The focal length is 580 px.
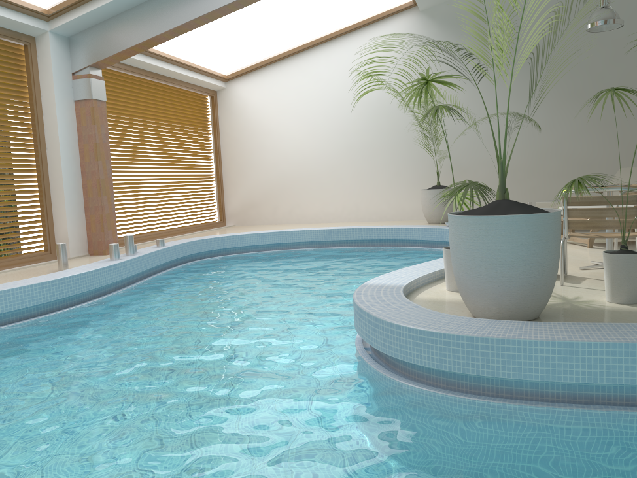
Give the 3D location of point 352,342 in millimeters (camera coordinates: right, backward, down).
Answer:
(239, -4100, 731)

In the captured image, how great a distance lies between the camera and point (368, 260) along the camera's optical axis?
8214 mm

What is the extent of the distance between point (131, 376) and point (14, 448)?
38.8 inches

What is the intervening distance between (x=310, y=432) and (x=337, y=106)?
10188mm

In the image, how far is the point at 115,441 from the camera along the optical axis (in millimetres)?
2676

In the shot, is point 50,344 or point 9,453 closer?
point 9,453

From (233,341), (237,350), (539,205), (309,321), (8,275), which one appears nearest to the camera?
(237,350)

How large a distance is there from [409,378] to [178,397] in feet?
4.24

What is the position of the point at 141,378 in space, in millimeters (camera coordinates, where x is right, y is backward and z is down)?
(-1080, -3545, 854)

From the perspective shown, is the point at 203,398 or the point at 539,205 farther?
the point at 539,205

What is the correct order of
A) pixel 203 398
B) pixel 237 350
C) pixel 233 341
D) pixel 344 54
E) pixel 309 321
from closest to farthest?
1. pixel 203 398
2. pixel 237 350
3. pixel 233 341
4. pixel 309 321
5. pixel 344 54

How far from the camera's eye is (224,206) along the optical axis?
13.1m

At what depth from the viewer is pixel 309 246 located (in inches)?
399

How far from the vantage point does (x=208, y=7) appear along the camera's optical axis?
7451mm

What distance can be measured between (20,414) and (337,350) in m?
1.91

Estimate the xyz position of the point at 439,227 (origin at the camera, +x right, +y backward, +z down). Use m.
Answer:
(1.89, -9.01, -0.17)

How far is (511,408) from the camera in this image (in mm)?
2801

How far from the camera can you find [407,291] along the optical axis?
4380 mm

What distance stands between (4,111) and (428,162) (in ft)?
24.8

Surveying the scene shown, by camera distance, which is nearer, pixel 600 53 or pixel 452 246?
pixel 452 246

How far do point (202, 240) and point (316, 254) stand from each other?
1835mm

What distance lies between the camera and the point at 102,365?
3.88m

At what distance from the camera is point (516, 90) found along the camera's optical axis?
11114 mm
